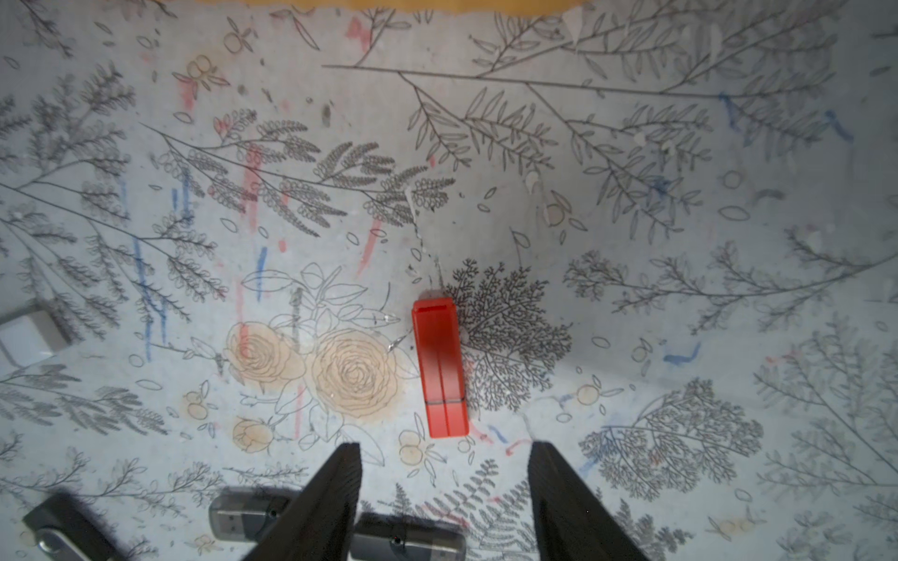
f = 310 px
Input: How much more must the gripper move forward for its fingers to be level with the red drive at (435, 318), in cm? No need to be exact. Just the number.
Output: 4
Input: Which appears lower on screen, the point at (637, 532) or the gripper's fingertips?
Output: the point at (637, 532)
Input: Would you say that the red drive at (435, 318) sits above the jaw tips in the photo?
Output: yes
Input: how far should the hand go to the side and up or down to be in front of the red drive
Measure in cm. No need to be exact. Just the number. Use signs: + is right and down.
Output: +0, -2
